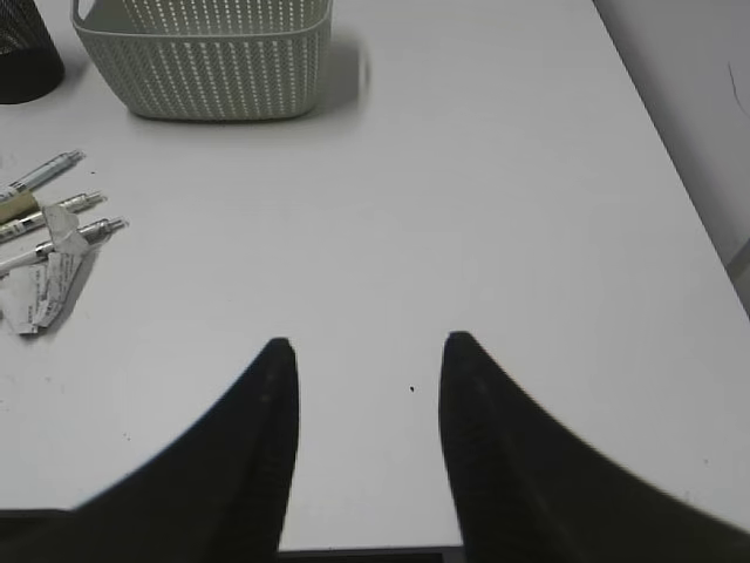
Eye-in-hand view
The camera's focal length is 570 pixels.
For the fingers to line up with the paper near (35,290), the hand should shift 22.3 centimetres to the left.
To reach the grey pen near (21,225), the hand has to go left.
Measured from the fingertips, the basket near (178,59) is 41.0 centimetres away.
Looking down the gripper's axis, the fingertips are behind the paper near (35,290) by 25.5 centimetres.
